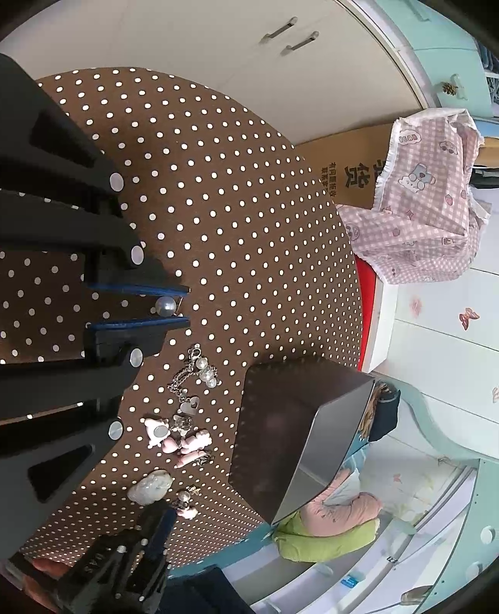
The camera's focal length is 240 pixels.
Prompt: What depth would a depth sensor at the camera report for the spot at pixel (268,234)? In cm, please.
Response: The spot at pixel (268,234) sits 16.6 cm from the camera.

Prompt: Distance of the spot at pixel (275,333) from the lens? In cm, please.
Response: The camera sees the spot at pixel (275,333) at a depth of 19.0 cm.

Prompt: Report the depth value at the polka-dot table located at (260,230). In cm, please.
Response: The photo places the polka-dot table located at (260,230) at a depth of 16.2 cm.

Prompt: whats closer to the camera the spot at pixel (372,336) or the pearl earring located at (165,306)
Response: Of the spot at pixel (372,336) and the pearl earring located at (165,306), the shallower in depth is the pearl earring located at (165,306).

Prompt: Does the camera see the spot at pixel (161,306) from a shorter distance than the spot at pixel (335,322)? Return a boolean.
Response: True

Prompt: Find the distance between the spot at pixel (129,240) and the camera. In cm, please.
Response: Judging by eye, the spot at pixel (129,240) is 6.9 cm from the camera.

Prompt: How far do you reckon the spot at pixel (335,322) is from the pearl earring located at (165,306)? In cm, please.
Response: The straight-line distance between the spot at pixel (335,322) and the pearl earring located at (165,306) is 18.6 cm.

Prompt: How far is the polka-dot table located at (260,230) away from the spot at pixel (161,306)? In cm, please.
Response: The polka-dot table located at (260,230) and the spot at pixel (161,306) sit about 8.7 cm from each other.

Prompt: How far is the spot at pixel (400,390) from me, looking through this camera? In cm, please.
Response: The spot at pixel (400,390) is at a depth of 120.2 cm.

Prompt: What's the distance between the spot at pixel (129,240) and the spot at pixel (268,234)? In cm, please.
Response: distance from the spot at pixel (129,240) to the spot at pixel (268,234) is roughly 11.6 cm

